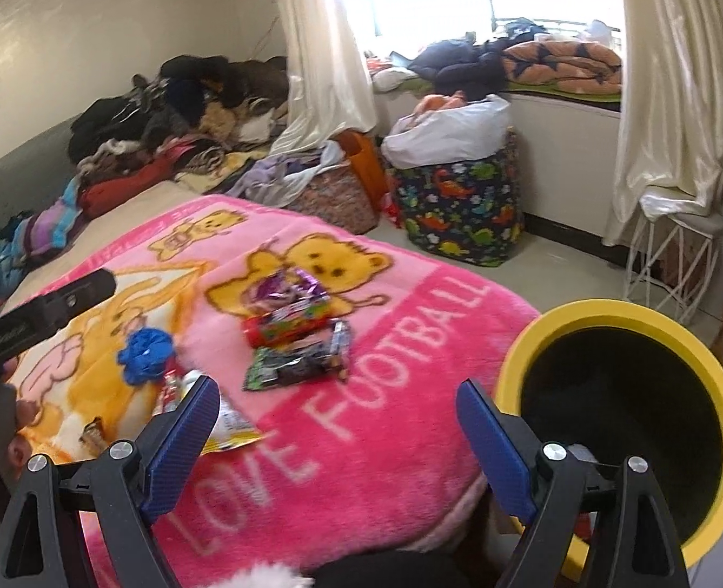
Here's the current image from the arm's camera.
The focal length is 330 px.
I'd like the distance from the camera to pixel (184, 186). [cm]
about 144 centimetres
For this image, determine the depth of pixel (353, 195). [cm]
about 152 centimetres
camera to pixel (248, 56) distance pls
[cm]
about 183 centimetres
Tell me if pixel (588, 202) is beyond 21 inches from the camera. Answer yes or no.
yes
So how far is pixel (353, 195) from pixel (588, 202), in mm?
about 1075 millimetres
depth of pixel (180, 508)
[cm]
about 18 centimetres
